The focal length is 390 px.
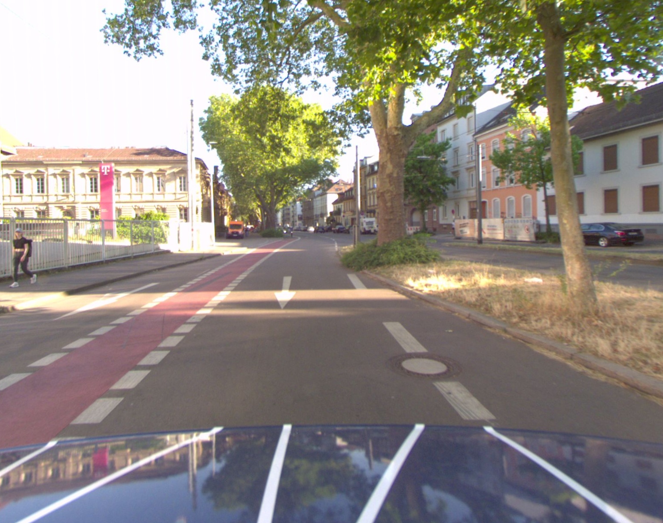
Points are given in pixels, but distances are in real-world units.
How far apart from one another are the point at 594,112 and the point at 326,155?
28.8m

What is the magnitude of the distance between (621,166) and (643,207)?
3.34m

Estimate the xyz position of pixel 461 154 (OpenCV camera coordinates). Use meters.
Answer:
(15.81, -13.51, 50.01)

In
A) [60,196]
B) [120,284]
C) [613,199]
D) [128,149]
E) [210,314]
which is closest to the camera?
[210,314]

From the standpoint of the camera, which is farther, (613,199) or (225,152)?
(225,152)

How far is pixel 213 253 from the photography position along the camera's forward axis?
2440cm

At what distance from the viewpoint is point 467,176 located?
161ft

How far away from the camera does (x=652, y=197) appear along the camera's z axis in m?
28.6

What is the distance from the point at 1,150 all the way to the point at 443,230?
5759 centimetres

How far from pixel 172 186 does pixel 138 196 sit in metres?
4.41

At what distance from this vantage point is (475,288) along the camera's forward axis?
856 centimetres

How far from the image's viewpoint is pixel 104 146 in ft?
160

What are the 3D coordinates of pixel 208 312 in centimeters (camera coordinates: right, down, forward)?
(-253, 103, 776)

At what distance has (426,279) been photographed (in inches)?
402

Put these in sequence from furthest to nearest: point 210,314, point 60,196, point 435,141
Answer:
point 435,141
point 60,196
point 210,314

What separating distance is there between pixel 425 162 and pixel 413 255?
38.0 m

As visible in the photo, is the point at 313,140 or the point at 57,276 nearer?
the point at 57,276

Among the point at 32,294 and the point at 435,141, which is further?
the point at 435,141

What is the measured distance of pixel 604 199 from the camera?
3194 cm

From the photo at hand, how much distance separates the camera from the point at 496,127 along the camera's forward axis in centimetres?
4253

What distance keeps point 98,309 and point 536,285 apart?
9430 millimetres

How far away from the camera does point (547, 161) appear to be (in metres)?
37.0

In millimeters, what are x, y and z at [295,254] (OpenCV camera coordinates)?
(-2304, -490, 23388)
